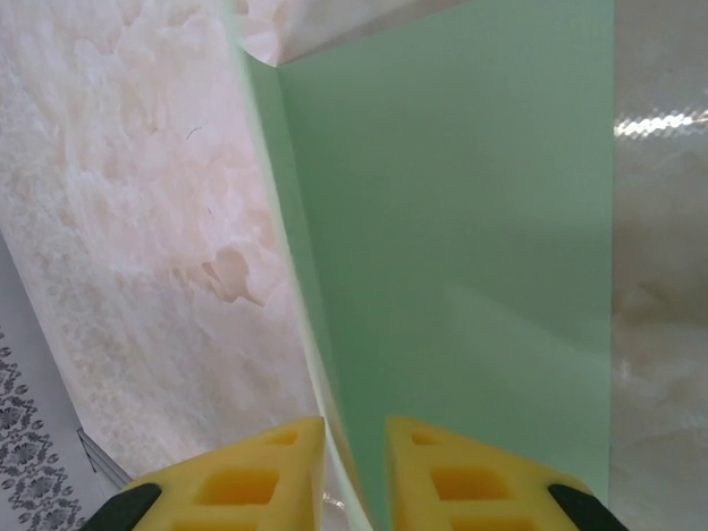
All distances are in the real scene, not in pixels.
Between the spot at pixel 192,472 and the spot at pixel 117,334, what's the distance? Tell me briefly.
It's about 327 mm.
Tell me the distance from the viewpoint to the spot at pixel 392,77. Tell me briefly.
Around 116 mm.
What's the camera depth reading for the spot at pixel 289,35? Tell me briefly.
About 133 mm.
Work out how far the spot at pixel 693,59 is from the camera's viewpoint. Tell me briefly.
77 mm.
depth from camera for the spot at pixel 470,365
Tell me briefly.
It's 129 mm away.
